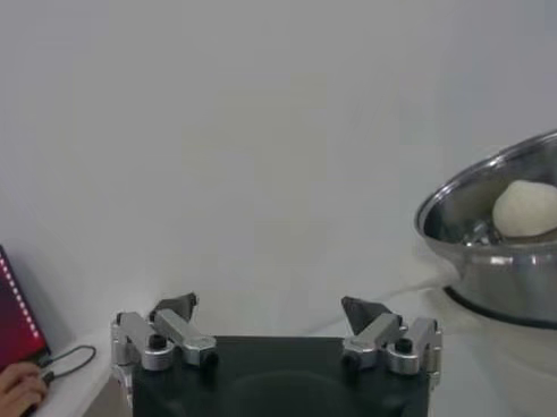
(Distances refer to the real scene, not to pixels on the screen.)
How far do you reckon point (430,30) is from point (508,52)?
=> approximately 13.4 centimetres
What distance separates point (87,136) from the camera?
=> approximately 69.1 centimetres
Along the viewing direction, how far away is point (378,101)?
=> approximately 66.4 centimetres
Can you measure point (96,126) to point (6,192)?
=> approximately 24.0 centimetres
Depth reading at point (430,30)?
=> approximately 63.6 centimetres
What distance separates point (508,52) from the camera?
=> approximately 63.9 centimetres
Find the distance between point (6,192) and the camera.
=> approximately 71.4 centimetres
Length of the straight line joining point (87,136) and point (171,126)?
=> approximately 16.7 centimetres
